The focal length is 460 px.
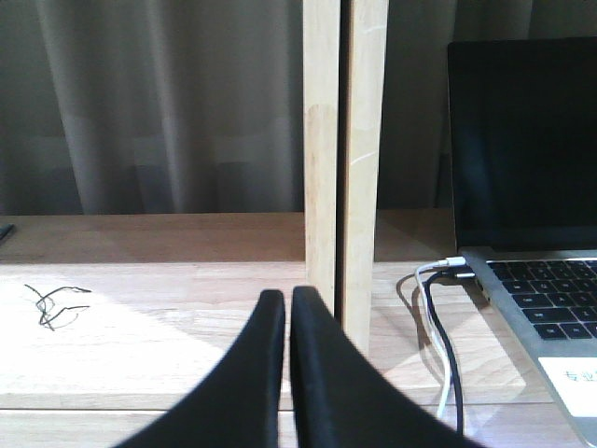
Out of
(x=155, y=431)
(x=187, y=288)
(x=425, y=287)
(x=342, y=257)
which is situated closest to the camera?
(x=155, y=431)

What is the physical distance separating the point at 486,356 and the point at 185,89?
1.543 ft

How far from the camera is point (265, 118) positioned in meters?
0.630

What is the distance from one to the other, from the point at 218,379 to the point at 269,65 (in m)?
0.569

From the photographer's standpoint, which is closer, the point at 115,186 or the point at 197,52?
the point at 197,52

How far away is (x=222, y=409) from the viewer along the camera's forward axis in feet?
0.220

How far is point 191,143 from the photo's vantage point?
64.1cm

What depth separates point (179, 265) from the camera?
0.485m

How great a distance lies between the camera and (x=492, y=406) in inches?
13.07

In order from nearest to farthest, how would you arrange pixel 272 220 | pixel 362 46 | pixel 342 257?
pixel 362 46, pixel 342 257, pixel 272 220

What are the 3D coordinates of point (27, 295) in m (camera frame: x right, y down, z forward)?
(-0.246, 0.085, 0.442)

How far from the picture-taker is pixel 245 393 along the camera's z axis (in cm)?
7.2

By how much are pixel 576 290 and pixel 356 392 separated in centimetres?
41.3

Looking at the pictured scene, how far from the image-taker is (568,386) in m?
0.310

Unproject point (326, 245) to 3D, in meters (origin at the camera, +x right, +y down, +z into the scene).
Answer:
(0.024, 0.024, 0.280)

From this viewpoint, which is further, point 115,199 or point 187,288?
point 115,199

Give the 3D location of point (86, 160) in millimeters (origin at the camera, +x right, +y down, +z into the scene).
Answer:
(-277, -63, 641)

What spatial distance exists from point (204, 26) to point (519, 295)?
468mm

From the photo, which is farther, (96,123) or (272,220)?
(96,123)

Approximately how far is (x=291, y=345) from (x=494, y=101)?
0.461 m

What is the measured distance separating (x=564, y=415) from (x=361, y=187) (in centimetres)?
19.7

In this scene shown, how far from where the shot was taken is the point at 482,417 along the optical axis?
0.335 m

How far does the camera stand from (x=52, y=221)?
59.5cm
